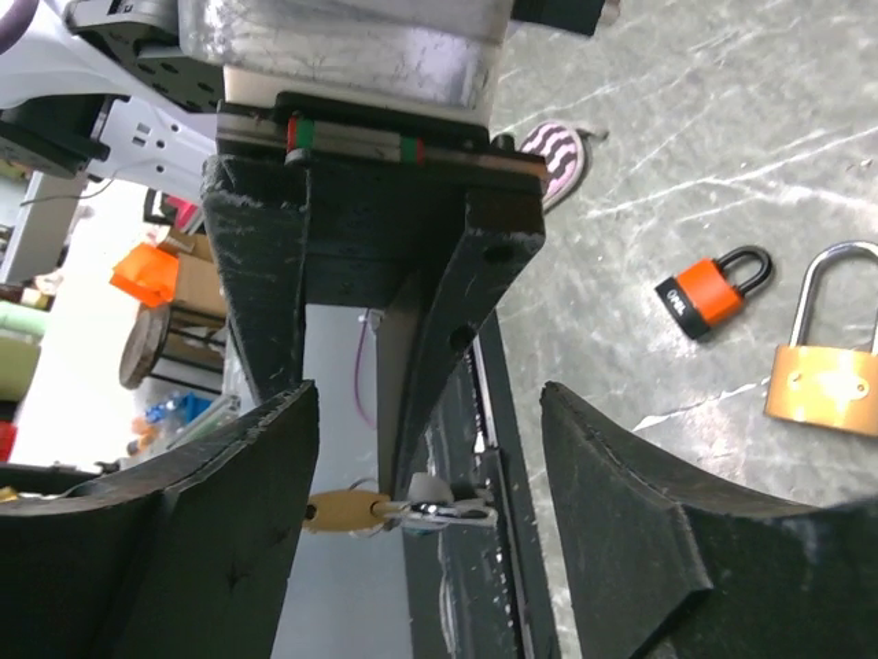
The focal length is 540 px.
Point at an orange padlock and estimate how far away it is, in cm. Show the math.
Location: (700, 295)
Edge pixels: (672, 316), (767, 253)
Span in pixels = √((767 - 672)² + (316 - 253)²) = 114 px
Actual span ≈ 7.3 cm
Distance from the camera = focal length · actual span / span in pixels = 540 · 7.3 / 114 = 34.6 cm
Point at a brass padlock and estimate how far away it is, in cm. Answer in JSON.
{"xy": [821, 385], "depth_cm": 30.6}
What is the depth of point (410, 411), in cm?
16.4
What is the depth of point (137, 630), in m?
0.066
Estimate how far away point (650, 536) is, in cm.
6.6
